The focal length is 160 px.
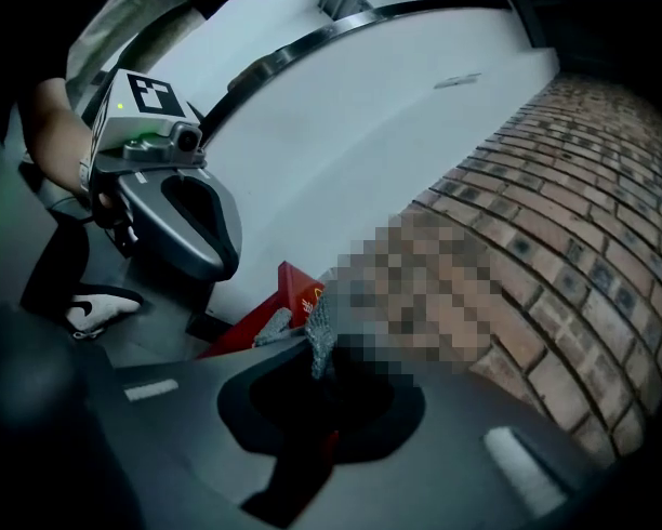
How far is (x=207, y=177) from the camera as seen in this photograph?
0.386ft

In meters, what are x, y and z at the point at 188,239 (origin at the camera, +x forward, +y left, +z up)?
(0.079, 0.085, 0.014)

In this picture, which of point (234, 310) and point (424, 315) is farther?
point (234, 310)

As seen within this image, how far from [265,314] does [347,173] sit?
0.42 m

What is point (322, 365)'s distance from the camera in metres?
0.09

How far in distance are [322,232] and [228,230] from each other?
1.205 feet

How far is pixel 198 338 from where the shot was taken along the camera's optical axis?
0.48 m

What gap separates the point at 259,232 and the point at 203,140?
33.0cm

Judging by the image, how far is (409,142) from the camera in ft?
1.22

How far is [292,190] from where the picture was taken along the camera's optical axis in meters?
0.47

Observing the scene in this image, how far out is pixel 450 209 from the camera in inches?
12.39

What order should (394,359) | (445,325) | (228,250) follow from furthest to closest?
(445,325)
(228,250)
(394,359)

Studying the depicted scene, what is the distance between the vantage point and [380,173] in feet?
1.33

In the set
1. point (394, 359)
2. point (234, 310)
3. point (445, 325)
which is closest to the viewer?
point (394, 359)

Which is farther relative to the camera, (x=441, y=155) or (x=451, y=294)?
(x=441, y=155)

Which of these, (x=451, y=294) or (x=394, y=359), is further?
(x=451, y=294)

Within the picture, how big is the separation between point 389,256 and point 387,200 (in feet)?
0.58

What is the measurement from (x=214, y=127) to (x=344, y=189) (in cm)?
41.6

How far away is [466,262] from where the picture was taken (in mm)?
240

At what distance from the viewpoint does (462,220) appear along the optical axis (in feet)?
0.93

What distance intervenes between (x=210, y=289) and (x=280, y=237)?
0.34m

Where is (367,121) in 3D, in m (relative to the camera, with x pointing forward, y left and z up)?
(0.379, -0.109, 0.422)

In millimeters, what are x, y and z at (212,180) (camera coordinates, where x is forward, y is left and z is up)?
(122, 112, 79)
